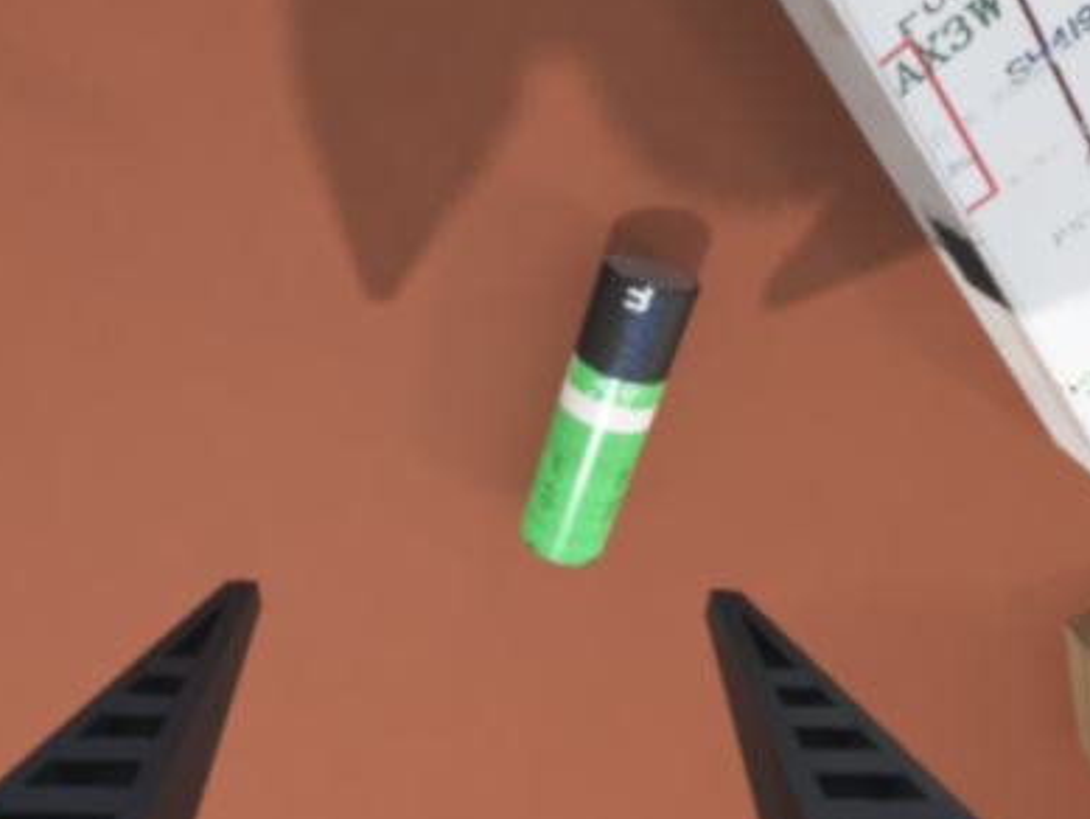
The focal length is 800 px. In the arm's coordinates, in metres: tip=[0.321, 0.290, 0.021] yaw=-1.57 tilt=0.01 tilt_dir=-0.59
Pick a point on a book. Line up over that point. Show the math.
Book: at (1032, 1)
Spot straight below the gripper: (487, 414)
Offset right in the picture ~ 0.083 m
Offset up in the picture ~ 0.090 m
Picture right, in the arm's axes = (cos(yaw), sin(yaw)) = (cos(-1.57), sin(-1.57)) = (0.001, -1.000)
Picture up, in the arm's axes = (-sin(yaw), cos(yaw)) = (1.000, 0.001)
Move = offset right * picture right + offset up * picture up = 0.083 * (0.001, -1.000) + 0.090 * (1.000, 0.001) = (0.090, -0.083) m
New position = tip + move = (0.321, 0.290) + (0.090, -0.083) = (0.411, 0.207) m
Distance to move = sqrt(0.090**2 + (-0.083)**2) = 0.122 m
Lined up before moving (within 0.02 m)? 0.122 >= 0.02, so no
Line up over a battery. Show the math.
Battery: at (606, 405)
Spot straight below the gripper: (487, 414)
Offset right in the picture ~ 0.026 m
Offset up in the picture ~ 0.014 m
Picture right, in the arm's axes = (cos(yaw), sin(yaw)) = (cos(-1.57), sin(-1.57)) = (0.001, -1.000)
Picture up, in the arm's axes = (-sin(yaw), cos(yaw)) = (1.000, 0.001)
Move = offset right * picture right + offset up * picture up = 0.026 * (0.001, -1.000) + 0.014 * (1.000, 0.001) = (0.014, -0.026) m
New position = tip + move = (0.321, 0.290) + (0.014, -0.026) = (0.335, 0.264) m
Distance to move = sqrt(0.014**2 + (-0.026)**2) = 0.030 m
Lined up before moving (within 0.02 m)? 0.030 >= 0.02, so no
